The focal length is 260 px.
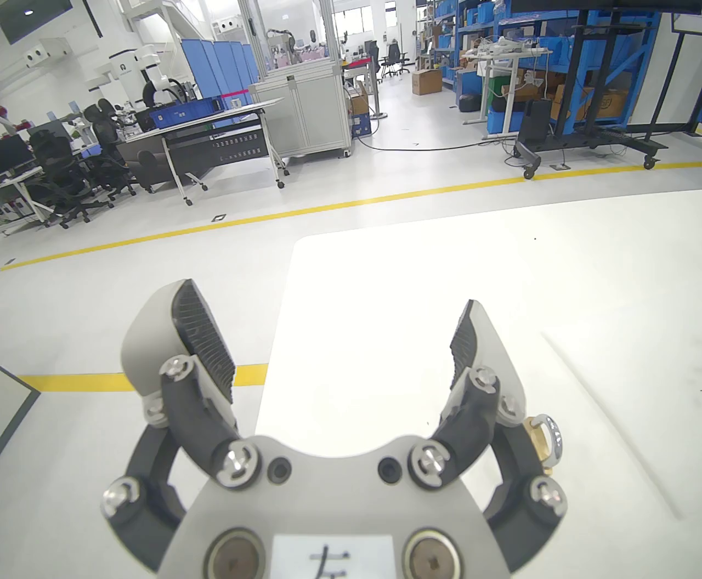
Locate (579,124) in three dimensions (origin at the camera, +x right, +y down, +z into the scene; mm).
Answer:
(2102, -1456, 2119)

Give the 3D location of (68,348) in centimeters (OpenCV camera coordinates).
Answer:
(-159.7, 34.1, 143.2)

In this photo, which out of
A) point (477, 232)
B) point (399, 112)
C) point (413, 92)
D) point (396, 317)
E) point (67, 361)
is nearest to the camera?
point (396, 317)

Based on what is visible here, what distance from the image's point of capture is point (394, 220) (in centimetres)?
182.7

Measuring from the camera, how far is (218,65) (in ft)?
12.17

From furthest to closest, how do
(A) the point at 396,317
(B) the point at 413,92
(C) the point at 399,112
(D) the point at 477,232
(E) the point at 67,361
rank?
(B) the point at 413,92
(C) the point at 399,112
(E) the point at 67,361
(D) the point at 477,232
(A) the point at 396,317

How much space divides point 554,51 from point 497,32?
3.154 ft

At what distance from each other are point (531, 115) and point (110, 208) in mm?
4473

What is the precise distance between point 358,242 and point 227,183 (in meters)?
2.95

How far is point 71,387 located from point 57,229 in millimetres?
3067

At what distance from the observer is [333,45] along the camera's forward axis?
3123 mm

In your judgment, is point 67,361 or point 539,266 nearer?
point 539,266

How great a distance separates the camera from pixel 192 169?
103.54 inches

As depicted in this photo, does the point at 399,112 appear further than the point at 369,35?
No

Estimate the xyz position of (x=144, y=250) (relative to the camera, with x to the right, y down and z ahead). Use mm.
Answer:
(-1614, -329, 2098)

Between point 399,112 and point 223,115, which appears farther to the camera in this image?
point 399,112

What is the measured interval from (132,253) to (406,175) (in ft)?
7.94

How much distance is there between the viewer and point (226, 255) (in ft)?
5.98

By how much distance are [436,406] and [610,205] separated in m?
0.50

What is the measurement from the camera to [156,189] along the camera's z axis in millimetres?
3266

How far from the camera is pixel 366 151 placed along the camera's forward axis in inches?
114.28

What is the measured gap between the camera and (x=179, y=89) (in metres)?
2.75

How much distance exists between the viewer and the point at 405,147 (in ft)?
9.17
